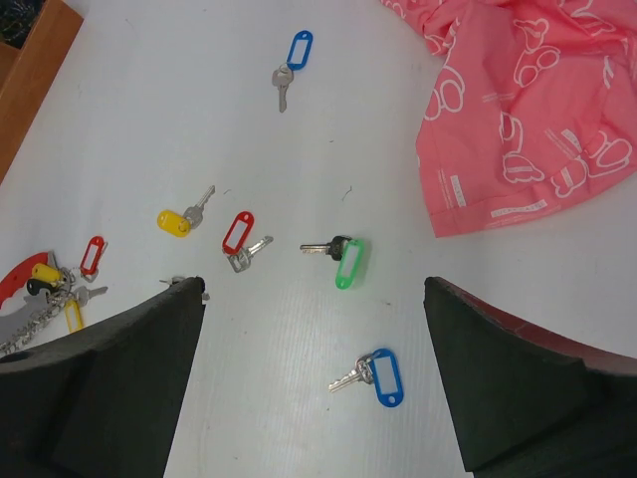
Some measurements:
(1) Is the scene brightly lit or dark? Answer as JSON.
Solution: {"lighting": "bright"}
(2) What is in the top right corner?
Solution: It is a pinkish-red cloth with white printed outlines on it.
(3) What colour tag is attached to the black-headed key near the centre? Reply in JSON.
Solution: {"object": "black-headed key", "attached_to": "green tag"}
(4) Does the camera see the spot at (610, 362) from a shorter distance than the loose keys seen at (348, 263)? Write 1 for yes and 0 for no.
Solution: 1
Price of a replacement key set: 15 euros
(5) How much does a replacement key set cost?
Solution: A replacement key set costs 15 euros.
